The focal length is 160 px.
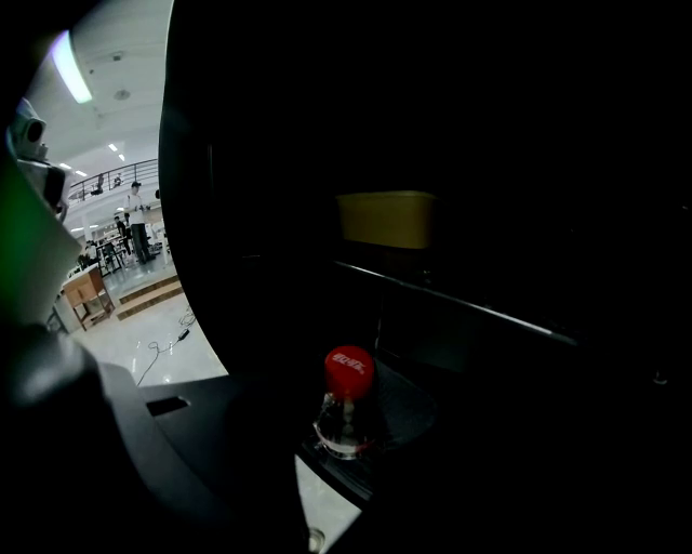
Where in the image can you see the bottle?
(343, 417)

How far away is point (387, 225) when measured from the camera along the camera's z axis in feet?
0.440

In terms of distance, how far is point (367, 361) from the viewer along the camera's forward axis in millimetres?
97

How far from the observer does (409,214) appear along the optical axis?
0.395 ft

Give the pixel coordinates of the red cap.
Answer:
[348, 374]

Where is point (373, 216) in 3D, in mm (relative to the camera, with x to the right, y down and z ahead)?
(21, -53, 138)

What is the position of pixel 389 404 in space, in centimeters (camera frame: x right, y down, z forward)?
(2.1, 6.6, 7.1)

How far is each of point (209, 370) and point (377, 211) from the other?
1.396 metres

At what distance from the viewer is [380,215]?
134mm

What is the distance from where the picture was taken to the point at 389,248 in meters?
0.142

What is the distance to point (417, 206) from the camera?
11.5cm

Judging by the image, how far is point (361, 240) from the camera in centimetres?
15.8

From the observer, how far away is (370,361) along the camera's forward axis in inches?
3.84
